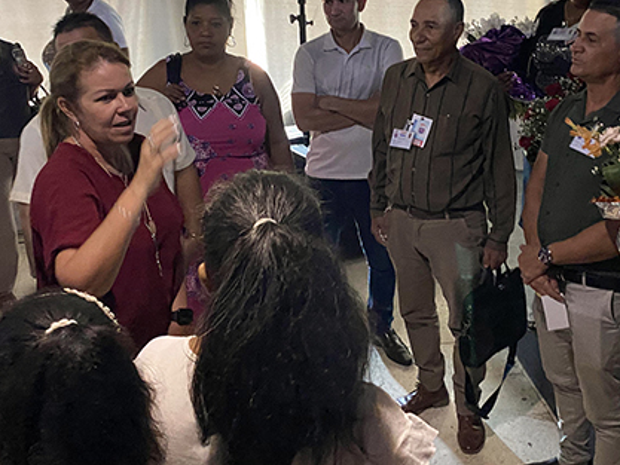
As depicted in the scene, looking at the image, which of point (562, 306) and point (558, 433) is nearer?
point (562, 306)

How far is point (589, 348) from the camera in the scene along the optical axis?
6.97ft

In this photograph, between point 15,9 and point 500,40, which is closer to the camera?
point 500,40

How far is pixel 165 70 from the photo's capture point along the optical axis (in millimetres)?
2863

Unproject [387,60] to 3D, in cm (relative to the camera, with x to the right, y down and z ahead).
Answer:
(37, -82, 323)

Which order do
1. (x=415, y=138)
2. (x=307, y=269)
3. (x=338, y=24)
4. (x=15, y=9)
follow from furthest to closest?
(x=15, y=9) → (x=338, y=24) → (x=415, y=138) → (x=307, y=269)

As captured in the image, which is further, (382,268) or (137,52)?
(137,52)

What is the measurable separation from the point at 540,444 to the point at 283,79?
357 cm

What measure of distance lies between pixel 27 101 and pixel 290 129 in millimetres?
2108

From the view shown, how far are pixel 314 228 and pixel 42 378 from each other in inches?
18.8

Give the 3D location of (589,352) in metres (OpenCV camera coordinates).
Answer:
(0.87, 0.37, 2.13)

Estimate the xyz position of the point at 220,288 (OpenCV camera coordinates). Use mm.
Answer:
(-133, 84, 1060)

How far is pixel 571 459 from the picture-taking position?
8.05 ft

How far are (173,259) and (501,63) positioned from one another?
1.85 metres

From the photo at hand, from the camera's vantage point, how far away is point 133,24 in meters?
5.28

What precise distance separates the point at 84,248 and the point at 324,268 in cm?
74

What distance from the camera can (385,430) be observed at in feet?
3.45

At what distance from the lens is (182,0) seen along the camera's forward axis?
530cm

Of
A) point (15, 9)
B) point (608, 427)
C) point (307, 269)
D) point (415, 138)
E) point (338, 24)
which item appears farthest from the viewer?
point (15, 9)

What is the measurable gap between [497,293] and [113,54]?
1.59 metres

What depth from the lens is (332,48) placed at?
3274mm

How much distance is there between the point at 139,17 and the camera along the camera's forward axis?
17.3ft

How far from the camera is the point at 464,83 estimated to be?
8.38ft
